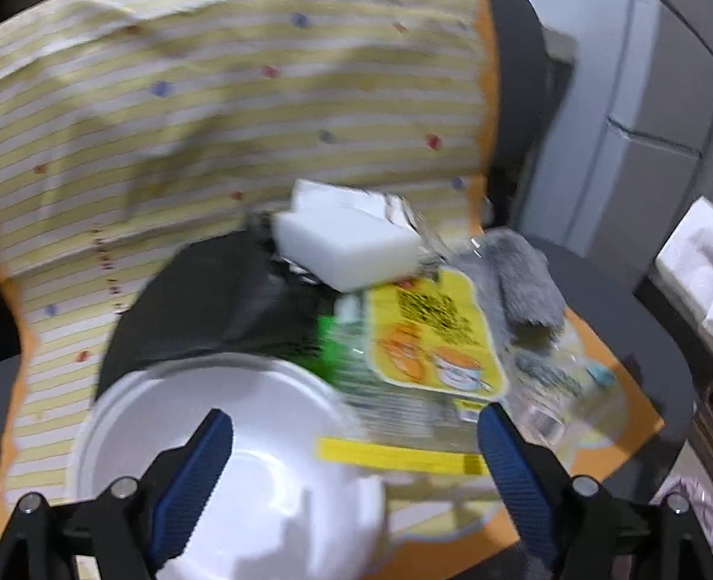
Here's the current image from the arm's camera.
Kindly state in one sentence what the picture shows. The picture shows a robotic gripper positioned over a cloth-covered table holding a white bowl and an assortment of packaging, a white block and a grey cloth.
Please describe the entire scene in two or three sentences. A white bowl stands on a table covered with a striped yellow and white cloth that has an orange border, beside a cluttered group of items including a white block, a dark bag-like sheet, clear plastic packaging with a yellow label, and a grey cloth. Two dark gripper fingers with blue inner pads extend into the lower part of the view. A grey cabinet-like appliance resembling a refrigerator is visible in the upper right background.
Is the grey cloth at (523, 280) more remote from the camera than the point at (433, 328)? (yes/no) Yes
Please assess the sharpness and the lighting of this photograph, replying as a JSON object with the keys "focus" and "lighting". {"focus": "somewhat soft and blurry", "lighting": "adequate, with visible shadows on the tablecloth and in the bowl"}
